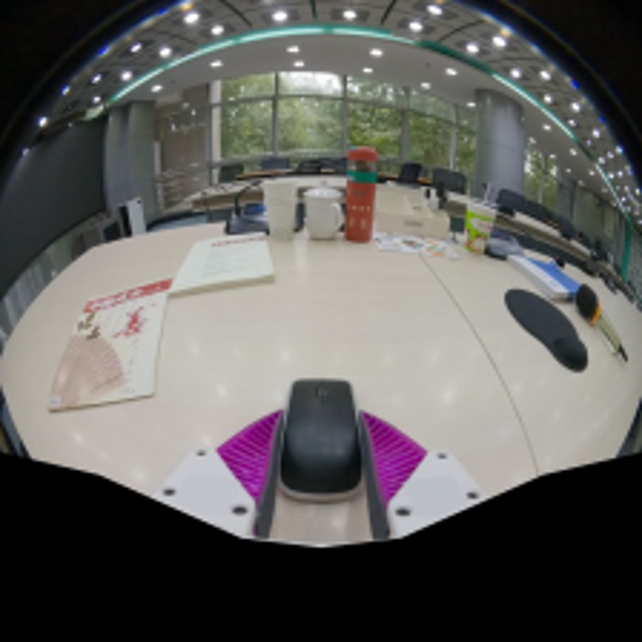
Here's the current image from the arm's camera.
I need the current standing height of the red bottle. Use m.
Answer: 0.205 m
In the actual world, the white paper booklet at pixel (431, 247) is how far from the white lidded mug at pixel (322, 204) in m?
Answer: 0.283 m
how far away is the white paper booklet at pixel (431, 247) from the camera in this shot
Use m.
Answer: 0.558 m
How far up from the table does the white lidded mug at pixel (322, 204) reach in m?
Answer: 0.116 m
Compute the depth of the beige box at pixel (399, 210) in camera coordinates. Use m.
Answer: 0.629 m
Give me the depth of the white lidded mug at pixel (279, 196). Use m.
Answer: 0.489 m
